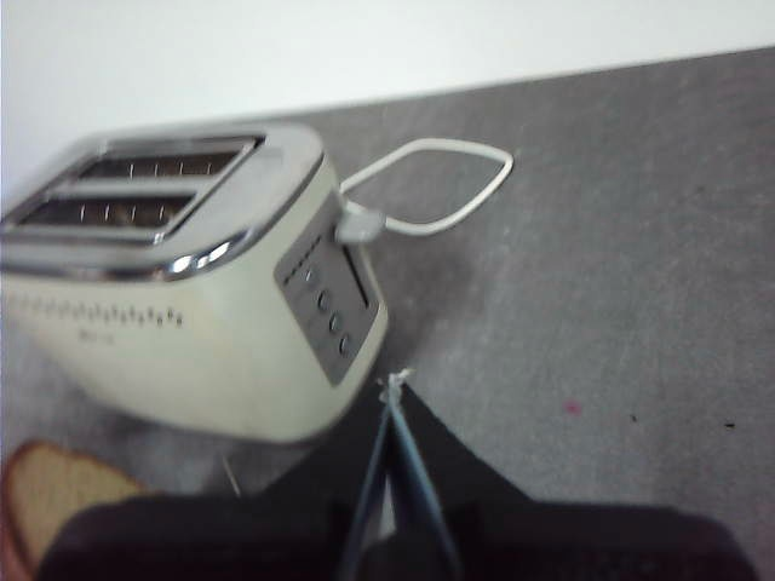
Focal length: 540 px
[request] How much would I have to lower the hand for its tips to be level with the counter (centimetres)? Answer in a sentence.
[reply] The tips are 21.3 cm up.
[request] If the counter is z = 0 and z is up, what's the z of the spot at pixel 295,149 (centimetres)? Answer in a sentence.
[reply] It's 17.7 cm up.
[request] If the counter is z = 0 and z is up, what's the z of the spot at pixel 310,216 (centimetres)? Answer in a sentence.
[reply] Its height is 15.4 cm.
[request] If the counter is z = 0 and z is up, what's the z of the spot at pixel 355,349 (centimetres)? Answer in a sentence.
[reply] Its height is 4.9 cm.
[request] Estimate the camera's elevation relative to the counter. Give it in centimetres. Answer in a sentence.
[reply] The camera is at 31.9 cm.
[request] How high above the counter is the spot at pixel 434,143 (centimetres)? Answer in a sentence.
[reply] Its height is 0.0 cm.
